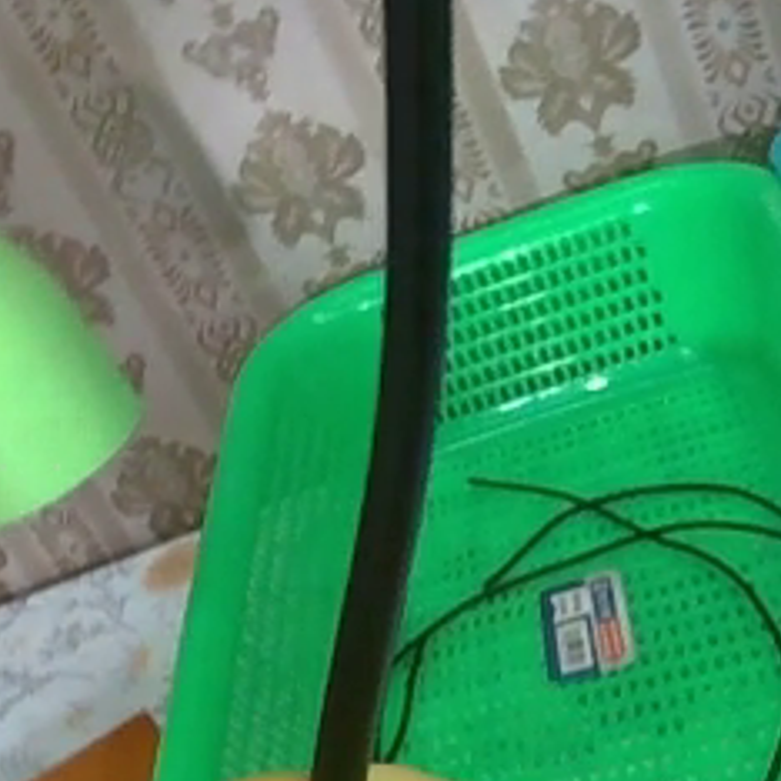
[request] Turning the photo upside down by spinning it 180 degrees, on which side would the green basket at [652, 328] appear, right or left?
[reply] Left
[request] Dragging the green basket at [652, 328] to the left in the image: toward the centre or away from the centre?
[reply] Toward the centre
